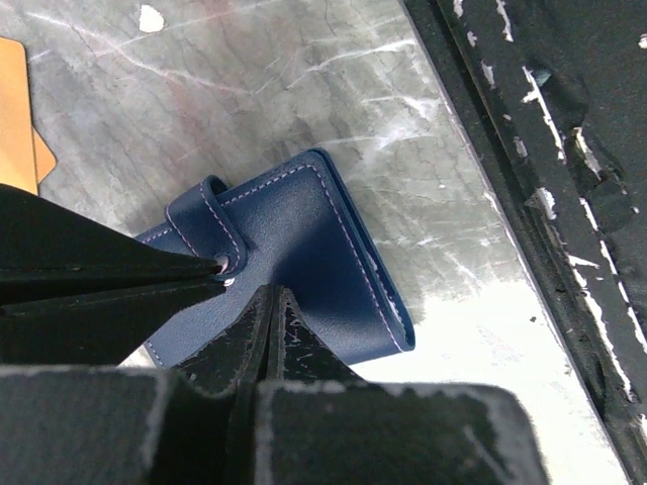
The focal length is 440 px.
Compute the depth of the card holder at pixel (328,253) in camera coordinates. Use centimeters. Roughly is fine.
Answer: 14 centimeters.
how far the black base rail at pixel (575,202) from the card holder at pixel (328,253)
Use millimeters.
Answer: 73 millimeters.
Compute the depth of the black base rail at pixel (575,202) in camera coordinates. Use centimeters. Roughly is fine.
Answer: 13 centimeters.
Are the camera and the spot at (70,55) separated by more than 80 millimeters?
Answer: Yes.
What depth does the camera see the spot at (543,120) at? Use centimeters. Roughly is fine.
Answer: 12 centimeters.
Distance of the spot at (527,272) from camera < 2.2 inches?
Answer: No.
